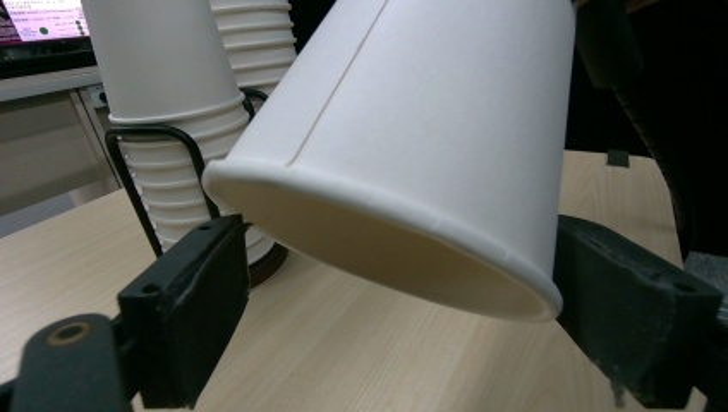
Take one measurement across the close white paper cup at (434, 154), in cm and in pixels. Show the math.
Actual size ~ 6.8 cm
Endpoints: (236, 145), (560, 161)
Size in the image = sqrt((560 - 236)**2 + (161 - 145)**2) = 324 px
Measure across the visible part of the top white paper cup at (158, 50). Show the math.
Actual size ~ 7.1 cm
Endpoints: (100, 66), (218, 35)
Size in the image = sqrt((218 - 100)**2 + (66 - 35)**2) = 122 px
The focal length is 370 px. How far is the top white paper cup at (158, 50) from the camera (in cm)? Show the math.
Depth = focal length * actual size / size in the image = 370 * 7.1 / 122 = 21.5 cm
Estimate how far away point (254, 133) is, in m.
0.07
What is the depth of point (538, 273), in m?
0.07
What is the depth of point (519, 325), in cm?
22.6
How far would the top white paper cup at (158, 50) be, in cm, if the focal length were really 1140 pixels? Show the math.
Depth = focal length * actual size / size in the image = 1140 * 7.1 / 122 = 66.3 cm
